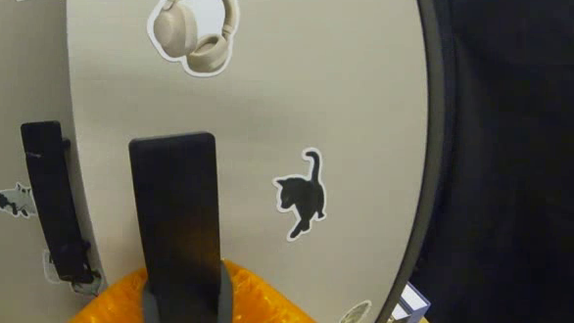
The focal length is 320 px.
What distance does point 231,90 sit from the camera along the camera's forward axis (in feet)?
0.418

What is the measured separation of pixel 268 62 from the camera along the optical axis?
0.132 metres

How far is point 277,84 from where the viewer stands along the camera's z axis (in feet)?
0.449

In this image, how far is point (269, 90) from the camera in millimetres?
136

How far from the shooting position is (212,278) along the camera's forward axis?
0.117 metres

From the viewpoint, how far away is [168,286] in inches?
4.32

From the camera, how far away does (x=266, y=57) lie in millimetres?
131

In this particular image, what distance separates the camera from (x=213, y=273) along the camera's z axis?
11.7cm
